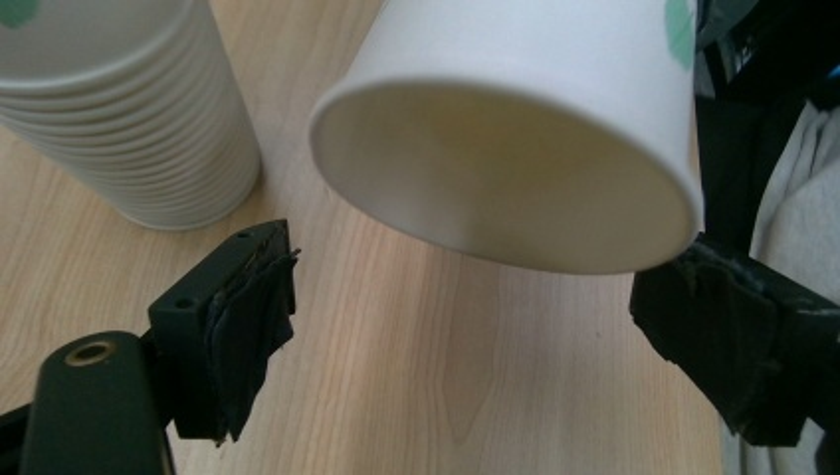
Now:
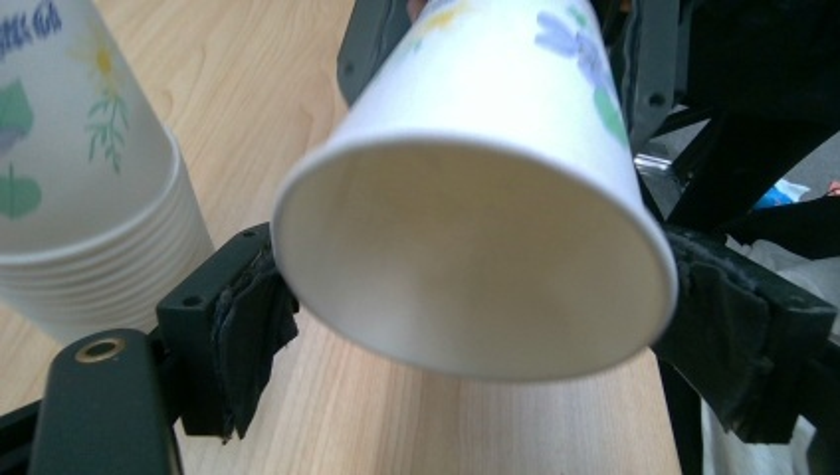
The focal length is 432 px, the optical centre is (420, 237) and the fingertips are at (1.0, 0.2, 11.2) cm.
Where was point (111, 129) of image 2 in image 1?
out of view
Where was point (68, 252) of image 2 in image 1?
[79, 80]
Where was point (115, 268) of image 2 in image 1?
[134, 106]
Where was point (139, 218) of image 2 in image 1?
[155, 45]
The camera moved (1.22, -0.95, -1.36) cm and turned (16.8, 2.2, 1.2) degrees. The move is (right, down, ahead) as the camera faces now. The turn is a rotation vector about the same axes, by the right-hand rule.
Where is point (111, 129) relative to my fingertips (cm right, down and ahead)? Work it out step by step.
Same point in image 1: out of view, so can't triangulate
Estimated depth ~ 11.7 cm
Right of the camera ~ -8.5 cm
Down from the camera ~ -3.0 cm
Offset = (right, down, depth) - fingertips = (-8.5, -3.0, 11.7) - (1.0, 0.2, 11.2) = (-9.5, -3.2, 0.5) cm
If I closed now, would that point be between the fingertips? no
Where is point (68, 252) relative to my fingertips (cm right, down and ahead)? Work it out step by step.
Same point in image 1: (79, 80)
Lens distortion: small
With the camera's turn undone = (79, 80) rotated by (-16.8, -2.2, -1.2) degrees = (70, 217)
Shift in y = 217 - 252 = -35 px
Pixels from centre = 217 - 237 = -20 px
Depth = (focal length * move down - pixels from centre * move ahead) / shift = (432 * (-0.95) - (-20) * (-1.36)) / (-35) = (-410.4 - 27.2) / (-35) = -437.6 / (-35) = 12.5 cm
Right of the camera = (x - centre x) * depth / focal length = (68 - 420) * 12.5 / 432 = -10.2 cm
Down from the camera = (y - centre y) * depth / focal length = (252 - 237) * 12.5 / 432 = 0.4 cm
Offset = (right, down, depth) - fingertips = (-10.2, 0.4, 12.5) - (1.0, 0.2, 11.2) = (-11.2, 0.2, 1.3) cm
If I closed now, would that point be between the fingertips? no
